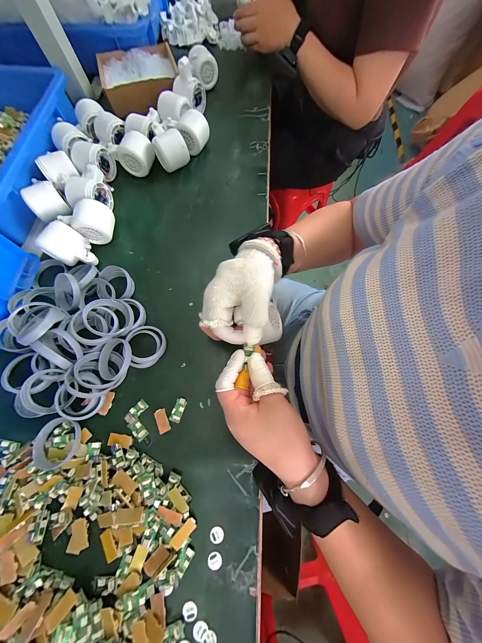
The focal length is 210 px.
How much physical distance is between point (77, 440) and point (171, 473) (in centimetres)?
13.7

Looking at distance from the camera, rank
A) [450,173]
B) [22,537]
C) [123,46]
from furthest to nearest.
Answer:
[123,46]
[22,537]
[450,173]

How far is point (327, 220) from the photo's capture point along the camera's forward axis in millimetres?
317

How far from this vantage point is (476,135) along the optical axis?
0.556 feet

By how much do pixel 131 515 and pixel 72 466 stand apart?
10.5cm

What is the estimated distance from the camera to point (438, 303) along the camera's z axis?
6.69 inches

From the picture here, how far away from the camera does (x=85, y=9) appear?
1.472 ft

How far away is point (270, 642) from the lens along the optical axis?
20.11 inches

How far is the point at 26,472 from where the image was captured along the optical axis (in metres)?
0.28

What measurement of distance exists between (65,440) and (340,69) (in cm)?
89.2

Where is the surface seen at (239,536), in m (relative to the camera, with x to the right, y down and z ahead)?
(-0.002, 0.272, 0.265)

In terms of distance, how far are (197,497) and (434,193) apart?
1.386 ft

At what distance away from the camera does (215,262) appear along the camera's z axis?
372mm

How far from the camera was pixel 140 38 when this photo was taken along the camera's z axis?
48.8 cm

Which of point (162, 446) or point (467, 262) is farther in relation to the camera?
point (162, 446)

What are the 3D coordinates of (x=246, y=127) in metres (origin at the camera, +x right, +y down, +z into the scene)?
(0.012, -0.446, 0.481)

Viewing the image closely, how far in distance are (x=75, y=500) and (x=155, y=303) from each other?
11.29 inches

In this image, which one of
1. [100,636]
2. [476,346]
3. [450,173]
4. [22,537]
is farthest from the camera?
[22,537]

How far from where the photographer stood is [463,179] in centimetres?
16.8

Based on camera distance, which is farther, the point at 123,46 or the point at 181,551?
the point at 123,46

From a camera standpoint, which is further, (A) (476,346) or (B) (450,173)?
(B) (450,173)

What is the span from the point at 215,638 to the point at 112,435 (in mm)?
256

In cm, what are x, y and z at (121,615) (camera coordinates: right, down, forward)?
(-13.5, 33.3, 23.8)
